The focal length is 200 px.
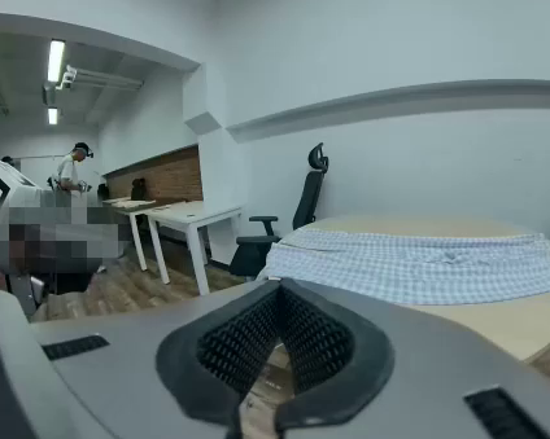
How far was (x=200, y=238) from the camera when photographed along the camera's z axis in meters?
2.211

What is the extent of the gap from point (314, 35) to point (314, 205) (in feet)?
4.221

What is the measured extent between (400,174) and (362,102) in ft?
1.905

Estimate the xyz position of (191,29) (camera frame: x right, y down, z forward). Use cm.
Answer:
(-83.3, -177.0, 126.1)

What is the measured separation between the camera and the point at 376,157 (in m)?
1.242

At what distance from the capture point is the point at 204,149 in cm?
188.0

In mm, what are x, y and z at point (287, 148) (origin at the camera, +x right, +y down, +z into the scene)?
(103, -598, 1579)

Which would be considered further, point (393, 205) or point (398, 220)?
point (393, 205)

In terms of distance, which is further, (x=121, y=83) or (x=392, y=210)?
(x=121, y=83)

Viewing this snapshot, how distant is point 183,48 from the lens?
127.6 centimetres

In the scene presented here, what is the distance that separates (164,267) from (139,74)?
10.637 ft

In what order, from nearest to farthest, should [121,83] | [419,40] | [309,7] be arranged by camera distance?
[419,40]
[309,7]
[121,83]

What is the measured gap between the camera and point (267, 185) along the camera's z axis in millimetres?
1770

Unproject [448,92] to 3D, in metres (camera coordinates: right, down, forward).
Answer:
(1.156, -0.784, 0.862)

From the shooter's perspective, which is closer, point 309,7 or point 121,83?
point 309,7

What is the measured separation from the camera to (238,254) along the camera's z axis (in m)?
1.373

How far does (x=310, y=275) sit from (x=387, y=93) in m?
1.281

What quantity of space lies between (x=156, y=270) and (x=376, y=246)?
233.0 centimetres

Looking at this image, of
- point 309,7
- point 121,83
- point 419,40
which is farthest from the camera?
point 121,83

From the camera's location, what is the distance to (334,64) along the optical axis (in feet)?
3.532

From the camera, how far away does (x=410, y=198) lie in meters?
1.196

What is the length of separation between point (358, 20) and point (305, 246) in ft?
5.098

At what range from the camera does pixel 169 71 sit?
207.8 cm
